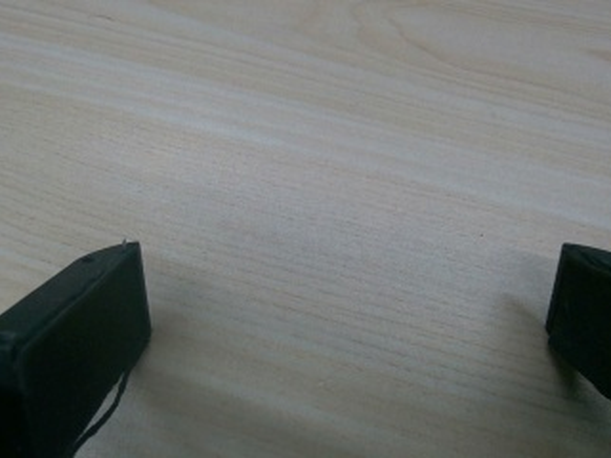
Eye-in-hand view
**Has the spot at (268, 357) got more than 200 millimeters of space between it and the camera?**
No.

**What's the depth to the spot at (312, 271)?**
104 millimeters.

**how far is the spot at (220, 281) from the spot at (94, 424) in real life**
39 millimeters.

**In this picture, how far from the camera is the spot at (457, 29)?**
145 millimeters.

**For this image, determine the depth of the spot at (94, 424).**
82 millimeters.

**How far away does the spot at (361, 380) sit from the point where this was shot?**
93 millimeters.

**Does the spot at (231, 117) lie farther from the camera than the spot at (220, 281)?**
Yes.

